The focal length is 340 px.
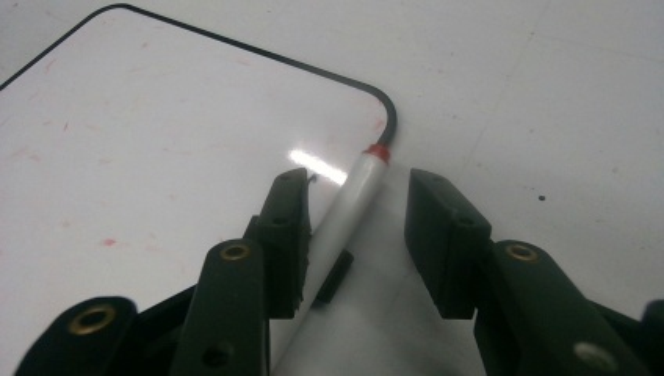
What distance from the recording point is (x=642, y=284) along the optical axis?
95mm

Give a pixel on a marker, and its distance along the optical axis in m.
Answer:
[345,212], 0.114 m

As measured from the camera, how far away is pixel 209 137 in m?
0.14

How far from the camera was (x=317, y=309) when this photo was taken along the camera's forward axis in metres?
0.11

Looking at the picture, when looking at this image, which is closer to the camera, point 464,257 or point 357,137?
point 464,257

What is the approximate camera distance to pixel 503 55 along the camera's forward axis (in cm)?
14.4

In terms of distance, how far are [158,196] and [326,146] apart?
0.07 m

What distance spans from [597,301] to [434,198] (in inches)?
2.37

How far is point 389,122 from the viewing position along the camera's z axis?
13.1cm

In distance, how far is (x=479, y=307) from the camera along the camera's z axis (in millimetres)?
70

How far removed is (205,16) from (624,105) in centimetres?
20.2

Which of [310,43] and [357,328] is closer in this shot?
[357,328]

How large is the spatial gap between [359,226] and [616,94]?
10.8 cm

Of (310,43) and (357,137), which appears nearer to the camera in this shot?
(357,137)

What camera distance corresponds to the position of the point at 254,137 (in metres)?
0.14

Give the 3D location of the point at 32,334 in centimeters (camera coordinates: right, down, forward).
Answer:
(-10.0, 4.9, 11.3)

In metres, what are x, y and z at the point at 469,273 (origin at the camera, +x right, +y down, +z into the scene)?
(0.029, 0.018, 0.072)

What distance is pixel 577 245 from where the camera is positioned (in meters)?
0.10
